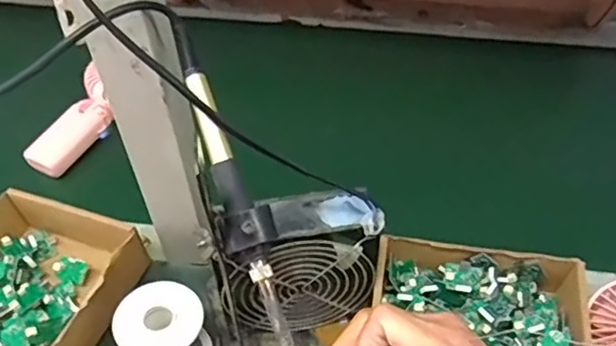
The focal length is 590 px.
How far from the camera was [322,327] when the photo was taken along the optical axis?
0.477m

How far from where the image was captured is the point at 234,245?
1.114ft

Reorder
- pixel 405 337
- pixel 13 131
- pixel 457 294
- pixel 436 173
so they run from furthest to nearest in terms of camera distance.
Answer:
pixel 436 173 > pixel 13 131 > pixel 457 294 > pixel 405 337

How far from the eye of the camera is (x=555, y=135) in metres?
0.828

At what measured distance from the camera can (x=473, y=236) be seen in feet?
3.007

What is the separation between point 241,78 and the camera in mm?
808

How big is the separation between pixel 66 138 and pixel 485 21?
0.512 meters

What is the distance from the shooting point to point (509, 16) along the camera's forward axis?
0.759m

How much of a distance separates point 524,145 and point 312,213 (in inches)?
21.18

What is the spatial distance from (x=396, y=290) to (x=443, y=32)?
40.4 cm

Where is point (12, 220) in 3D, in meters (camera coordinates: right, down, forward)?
(-0.264, 0.044, 0.532)

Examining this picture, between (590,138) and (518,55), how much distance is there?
0.161m

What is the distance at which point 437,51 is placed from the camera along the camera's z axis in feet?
2.641

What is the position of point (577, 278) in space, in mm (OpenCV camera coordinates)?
(216, 85, 457)

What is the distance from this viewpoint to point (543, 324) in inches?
17.61

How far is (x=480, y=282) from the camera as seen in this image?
475 millimetres

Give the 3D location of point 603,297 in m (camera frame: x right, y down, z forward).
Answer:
(0.233, 0.099, 0.447)

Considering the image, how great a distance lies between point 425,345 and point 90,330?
0.279m

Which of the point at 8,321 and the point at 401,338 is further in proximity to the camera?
the point at 8,321

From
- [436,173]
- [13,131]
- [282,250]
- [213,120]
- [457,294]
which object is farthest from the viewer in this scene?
[436,173]

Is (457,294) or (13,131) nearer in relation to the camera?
(457,294)

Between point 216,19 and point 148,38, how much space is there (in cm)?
42.5
